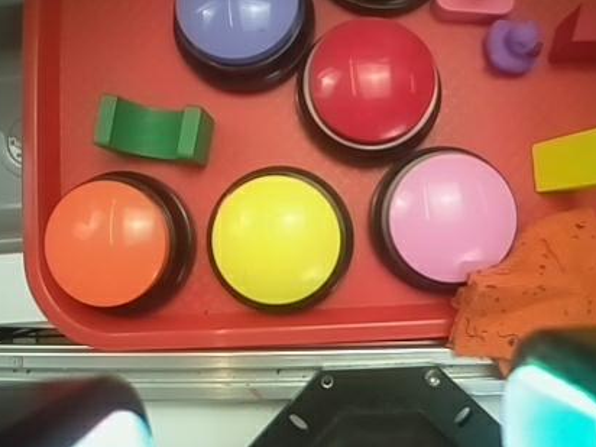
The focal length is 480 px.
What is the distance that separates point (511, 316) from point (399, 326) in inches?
2.53

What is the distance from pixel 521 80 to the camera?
29.2cm

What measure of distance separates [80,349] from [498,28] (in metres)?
0.33

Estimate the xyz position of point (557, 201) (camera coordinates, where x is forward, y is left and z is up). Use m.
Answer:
(0.287, -0.163, 0.014)

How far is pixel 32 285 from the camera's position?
30.4 cm

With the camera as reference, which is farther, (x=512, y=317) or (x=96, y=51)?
(x=96, y=51)

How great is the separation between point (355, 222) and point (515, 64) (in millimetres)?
137

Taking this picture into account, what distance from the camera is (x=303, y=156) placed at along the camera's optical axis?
0.30 meters

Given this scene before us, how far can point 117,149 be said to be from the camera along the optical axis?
29.7 centimetres

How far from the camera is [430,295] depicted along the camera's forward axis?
29.1 cm

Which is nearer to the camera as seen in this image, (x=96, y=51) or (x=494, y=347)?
(x=494, y=347)

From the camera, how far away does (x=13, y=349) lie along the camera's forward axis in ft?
1.02

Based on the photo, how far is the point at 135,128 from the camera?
0.979 ft

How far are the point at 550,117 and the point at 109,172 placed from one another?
0.28 metres

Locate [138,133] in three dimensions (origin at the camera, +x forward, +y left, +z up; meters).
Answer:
(0.299, 0.098, 0.055)

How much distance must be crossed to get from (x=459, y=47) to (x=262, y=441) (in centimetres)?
26.9

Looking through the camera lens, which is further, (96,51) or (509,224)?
(96,51)

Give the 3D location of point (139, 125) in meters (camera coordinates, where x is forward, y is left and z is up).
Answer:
(0.299, 0.097, 0.060)

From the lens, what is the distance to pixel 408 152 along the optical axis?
0.29 m

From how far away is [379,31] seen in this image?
0.896 ft

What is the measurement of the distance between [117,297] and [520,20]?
0.30 metres
